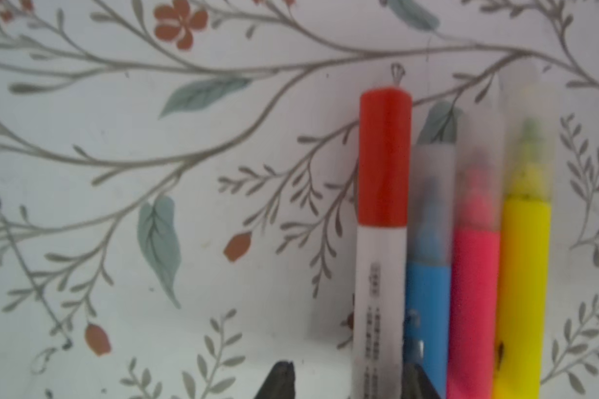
- Which way should the camera turn, left or right, for the pink pen at pixel <467, 254> to still be visible after whatever is at the centre of the current view has left the frame?
- Right
- In a right-to-left scan of the image, is the blue pen at pixel <437, 206> met before or after the midpoint?
- Before
- Suppose the pink pen at pixel <467, 254> moved straight down the image without any sideways drift. Would it end up in the right half of the frame?
- Yes
